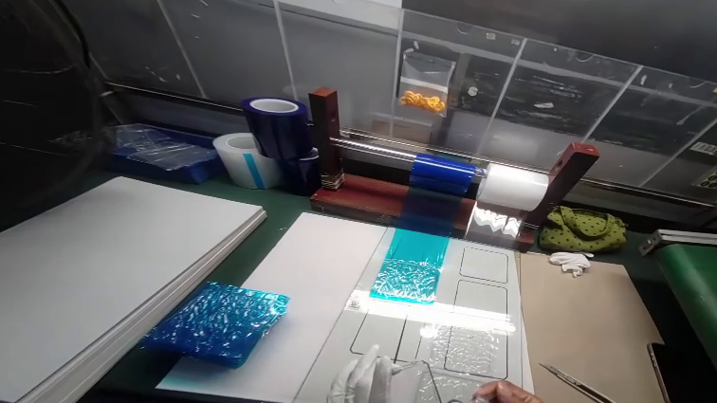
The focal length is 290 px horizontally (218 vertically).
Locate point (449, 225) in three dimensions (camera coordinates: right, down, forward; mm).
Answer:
(207, 69, 659)

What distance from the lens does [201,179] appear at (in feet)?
2.976

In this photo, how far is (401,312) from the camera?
529 mm

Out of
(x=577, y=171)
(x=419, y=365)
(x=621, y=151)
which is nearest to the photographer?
(x=419, y=365)

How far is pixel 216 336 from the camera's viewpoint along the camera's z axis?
46.0 centimetres

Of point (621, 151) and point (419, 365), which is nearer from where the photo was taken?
point (419, 365)

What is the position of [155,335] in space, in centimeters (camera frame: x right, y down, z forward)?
(-28.1, 25.6, 47.5)

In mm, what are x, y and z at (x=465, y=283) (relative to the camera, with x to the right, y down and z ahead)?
(225, 234, 584)

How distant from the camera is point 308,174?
0.835 metres

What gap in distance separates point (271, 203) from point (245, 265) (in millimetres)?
253

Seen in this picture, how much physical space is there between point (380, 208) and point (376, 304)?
30.3 cm

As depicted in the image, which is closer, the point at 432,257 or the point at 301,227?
the point at 432,257

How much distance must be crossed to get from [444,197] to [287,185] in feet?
1.385

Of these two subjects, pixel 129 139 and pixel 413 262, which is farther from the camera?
pixel 129 139

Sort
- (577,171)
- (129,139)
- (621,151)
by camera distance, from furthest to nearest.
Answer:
(129,139)
(621,151)
(577,171)

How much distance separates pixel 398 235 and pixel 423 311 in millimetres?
235

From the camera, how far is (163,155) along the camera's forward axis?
894 millimetres

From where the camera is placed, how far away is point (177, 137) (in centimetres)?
95.6

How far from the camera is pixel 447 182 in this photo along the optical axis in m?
0.641

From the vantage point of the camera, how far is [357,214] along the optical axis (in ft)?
2.496

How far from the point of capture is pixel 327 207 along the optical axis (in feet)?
2.563

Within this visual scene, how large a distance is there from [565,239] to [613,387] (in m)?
0.428

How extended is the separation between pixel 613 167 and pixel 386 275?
649 millimetres
